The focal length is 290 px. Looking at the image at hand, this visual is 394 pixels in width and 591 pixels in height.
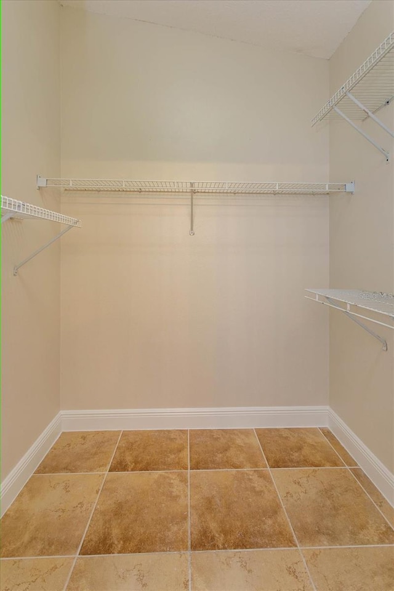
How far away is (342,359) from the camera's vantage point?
187 centimetres

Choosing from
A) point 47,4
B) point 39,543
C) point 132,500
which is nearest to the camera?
point 39,543

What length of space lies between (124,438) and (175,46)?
2634 mm

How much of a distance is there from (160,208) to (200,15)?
3.82 feet

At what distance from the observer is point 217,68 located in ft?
6.34

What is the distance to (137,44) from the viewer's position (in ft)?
6.23

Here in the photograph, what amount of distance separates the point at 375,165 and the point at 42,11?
6.74 feet

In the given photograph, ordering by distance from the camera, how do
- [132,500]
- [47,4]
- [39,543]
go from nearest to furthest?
1. [39,543]
2. [132,500]
3. [47,4]

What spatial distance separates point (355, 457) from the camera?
169cm

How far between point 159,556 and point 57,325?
1396mm

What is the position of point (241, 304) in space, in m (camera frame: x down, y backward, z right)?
(0.06, -2.02, 0.31)

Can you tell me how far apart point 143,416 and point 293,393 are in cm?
108

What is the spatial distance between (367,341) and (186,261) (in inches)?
47.4

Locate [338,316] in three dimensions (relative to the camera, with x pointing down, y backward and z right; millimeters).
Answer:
(138, -1911, 943)

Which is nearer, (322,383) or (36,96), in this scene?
(36,96)

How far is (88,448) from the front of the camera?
1.80 metres

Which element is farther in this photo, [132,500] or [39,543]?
[132,500]

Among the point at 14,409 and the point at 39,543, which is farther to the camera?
the point at 14,409

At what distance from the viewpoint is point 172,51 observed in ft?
6.27

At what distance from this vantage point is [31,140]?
156cm

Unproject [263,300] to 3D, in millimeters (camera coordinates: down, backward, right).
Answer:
(37, -2018, 466)

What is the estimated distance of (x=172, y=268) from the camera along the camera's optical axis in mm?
1988

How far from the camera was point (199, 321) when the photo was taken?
2.01 metres
